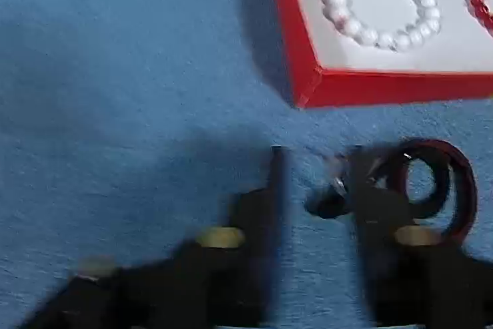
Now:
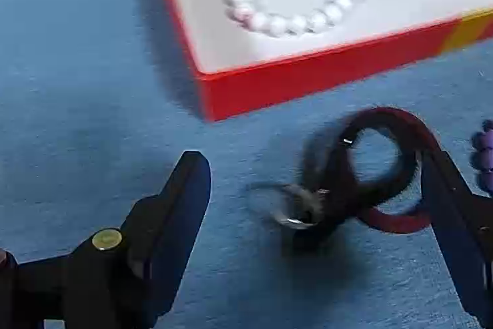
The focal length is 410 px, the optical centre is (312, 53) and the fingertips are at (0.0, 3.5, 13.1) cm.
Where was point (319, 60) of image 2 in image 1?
[404, 80]
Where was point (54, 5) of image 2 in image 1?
out of view
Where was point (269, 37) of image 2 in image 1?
[357, 44]
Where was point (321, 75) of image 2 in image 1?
[401, 91]
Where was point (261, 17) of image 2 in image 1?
[356, 25]
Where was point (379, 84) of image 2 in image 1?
[440, 111]
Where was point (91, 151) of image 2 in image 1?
[176, 110]
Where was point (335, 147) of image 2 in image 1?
[393, 158]
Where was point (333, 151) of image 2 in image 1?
[390, 161]
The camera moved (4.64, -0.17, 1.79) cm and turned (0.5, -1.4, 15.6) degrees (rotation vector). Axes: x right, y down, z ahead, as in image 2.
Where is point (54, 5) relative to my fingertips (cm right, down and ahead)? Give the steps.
Same point in image 1: out of view, so can't triangulate
Depth by eye ≈ 19.5 cm
Right of the camera ≈ -14.4 cm
Down from the camera ≈ -2.7 cm
From the fingertips = (right, down, depth) - fingertips = (-14.4, -2.7, 19.5) - (0.0, 3.5, 13.1) = (-14.4, -6.2, 6.4) cm
Between the fingers? no
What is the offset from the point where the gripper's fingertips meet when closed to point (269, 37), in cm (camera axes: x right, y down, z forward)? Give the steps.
Same point in image 1: (357, 44)
Lens distortion: small
With the camera's turn undone = (357, 44) rotated by (-0.5, 1.4, -15.6) degrees = (363, 34)
Disparity in x = 363 - 269 = 94 px
Pixels from centre = 363 - 312 = 51 px
Depth = (focal length · move right - pixels from centre · move ahead) / disparity = (410 · 4.64 - 51 · 1.79) / 94 = (1902.4 - 91.29) / 94 = 1811.11 / 94 = 19.3 cm
Right of the camera = (x - centre x) · depth / focal length = (269 - 312) · 19.3 / 410 = -2.0 cm
Down from the camera = (y - centre y) · depth / focal length = (37 - 53) · 19.3 / 410 = -0.8 cm
From the fingertips = (right, down, depth) - fingertips = (-2.0, -0.8, 19.3) - (0.0, 3.5, 13.1) = (-2.0, -4.3, 6.2) cm
Between the fingers? no
